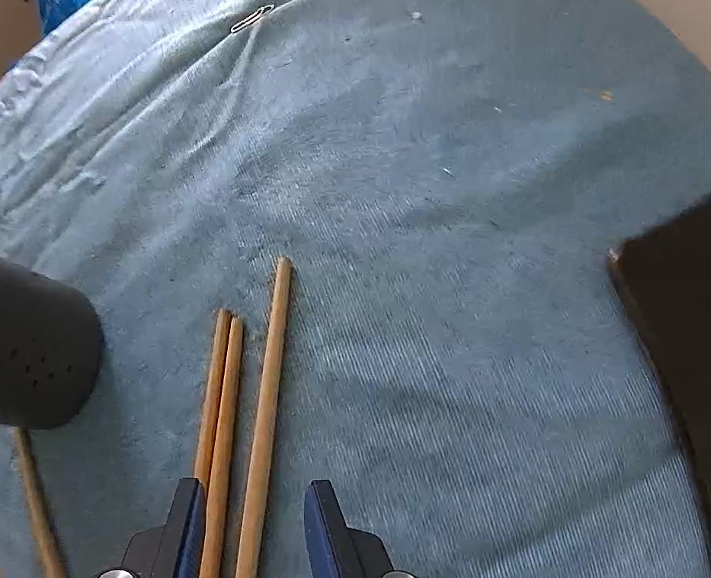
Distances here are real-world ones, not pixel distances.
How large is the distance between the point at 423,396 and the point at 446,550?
5.2cm

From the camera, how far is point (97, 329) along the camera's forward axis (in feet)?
0.636

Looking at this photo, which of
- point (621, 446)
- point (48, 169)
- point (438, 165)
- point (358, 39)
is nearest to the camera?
point (621, 446)

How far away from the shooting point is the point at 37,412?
166 millimetres

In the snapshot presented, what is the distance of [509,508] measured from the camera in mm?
133

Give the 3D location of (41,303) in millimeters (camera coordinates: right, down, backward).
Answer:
(-129, 2, -164)

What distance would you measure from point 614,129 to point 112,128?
264 mm

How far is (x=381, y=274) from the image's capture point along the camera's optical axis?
0.170m

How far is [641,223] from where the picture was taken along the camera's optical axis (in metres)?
0.151

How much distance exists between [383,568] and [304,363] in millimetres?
94

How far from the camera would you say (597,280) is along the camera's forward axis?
5.89 inches

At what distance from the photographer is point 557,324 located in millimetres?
149

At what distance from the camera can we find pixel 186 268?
7.67 inches

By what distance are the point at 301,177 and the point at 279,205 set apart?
1.6 centimetres

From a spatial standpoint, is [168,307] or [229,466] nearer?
[229,466]

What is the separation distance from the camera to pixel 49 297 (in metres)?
0.172

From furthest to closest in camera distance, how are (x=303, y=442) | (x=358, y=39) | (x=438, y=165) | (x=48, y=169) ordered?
1. (x=48, y=169)
2. (x=358, y=39)
3. (x=438, y=165)
4. (x=303, y=442)

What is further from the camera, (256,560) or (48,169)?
(48,169)

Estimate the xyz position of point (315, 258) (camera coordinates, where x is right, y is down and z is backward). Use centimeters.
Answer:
(-1.5, -1.2, -17.9)

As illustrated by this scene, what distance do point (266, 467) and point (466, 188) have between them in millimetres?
126

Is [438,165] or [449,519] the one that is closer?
[449,519]

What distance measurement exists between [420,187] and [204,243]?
0.094m

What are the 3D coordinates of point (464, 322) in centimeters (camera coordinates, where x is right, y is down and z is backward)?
(3.7, 1.0, -15.7)
